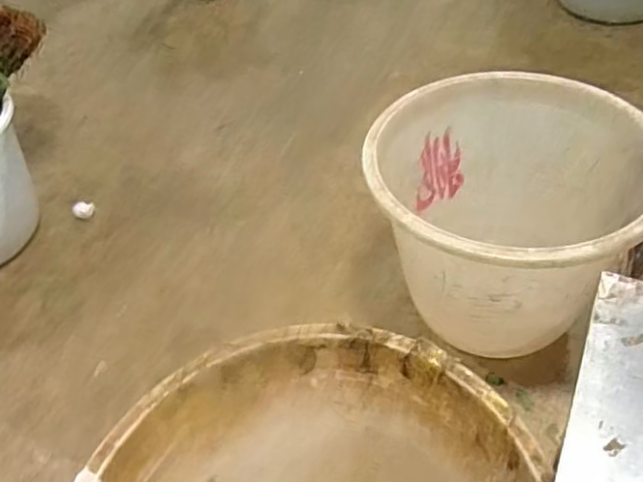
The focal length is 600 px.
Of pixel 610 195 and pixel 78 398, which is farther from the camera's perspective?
pixel 78 398

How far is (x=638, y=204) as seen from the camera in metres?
1.447

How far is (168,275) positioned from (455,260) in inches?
43.62

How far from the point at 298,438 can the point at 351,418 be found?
122 millimetres

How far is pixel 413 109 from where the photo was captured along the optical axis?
5.221ft

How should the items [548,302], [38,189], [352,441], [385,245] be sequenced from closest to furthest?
[352,441] < [548,302] < [385,245] < [38,189]

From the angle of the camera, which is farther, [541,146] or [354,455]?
[541,146]

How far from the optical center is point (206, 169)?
245.8cm

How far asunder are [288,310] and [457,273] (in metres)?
0.700

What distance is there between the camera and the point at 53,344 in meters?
1.892

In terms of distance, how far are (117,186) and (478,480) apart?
1.885 metres

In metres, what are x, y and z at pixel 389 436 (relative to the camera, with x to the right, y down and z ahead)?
(0.136, 0.391, 1.194)

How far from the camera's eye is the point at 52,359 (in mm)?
1850

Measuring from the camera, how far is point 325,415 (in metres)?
1.200

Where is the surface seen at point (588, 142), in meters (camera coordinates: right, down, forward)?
(0.705, -0.260, 1.567)

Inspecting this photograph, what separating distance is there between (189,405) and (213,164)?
155.8 centimetres

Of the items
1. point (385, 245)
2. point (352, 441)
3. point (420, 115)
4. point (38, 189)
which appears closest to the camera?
point (352, 441)

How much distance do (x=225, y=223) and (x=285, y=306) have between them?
1.626 ft

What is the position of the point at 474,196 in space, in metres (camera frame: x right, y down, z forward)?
(0.475, -0.136, 1.844)

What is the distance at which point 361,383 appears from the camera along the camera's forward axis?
1132mm

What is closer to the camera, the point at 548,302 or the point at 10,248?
the point at 548,302

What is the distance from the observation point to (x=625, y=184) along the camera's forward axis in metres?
1.477

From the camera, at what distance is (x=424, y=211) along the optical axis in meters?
1.836
